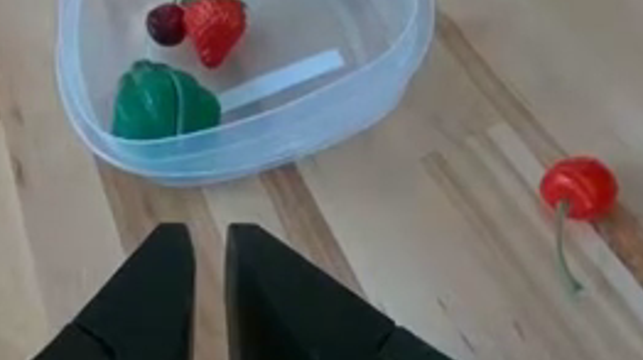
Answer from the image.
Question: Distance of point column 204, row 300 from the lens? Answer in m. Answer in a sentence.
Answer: Relative to the camera, point column 204, row 300 sits at a depth of 0.34 meters.

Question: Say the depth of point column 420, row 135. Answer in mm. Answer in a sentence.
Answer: Point column 420, row 135 is at a depth of 362 millimeters.

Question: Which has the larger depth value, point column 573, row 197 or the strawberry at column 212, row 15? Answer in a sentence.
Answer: Given point column 573, row 197 and the strawberry at column 212, row 15, the farther one from the lens is the strawberry at column 212, row 15.

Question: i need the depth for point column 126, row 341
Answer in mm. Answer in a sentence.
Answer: Point column 126, row 341 lies at roughly 70 millimeters from the camera.

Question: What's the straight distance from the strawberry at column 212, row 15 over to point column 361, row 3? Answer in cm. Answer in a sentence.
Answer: The distance of the strawberry at column 212, row 15 from point column 361, row 3 is about 8 centimeters.

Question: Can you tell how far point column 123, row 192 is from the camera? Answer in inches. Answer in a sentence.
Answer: The distance between the lens and point column 123, row 192 is 15 inches.

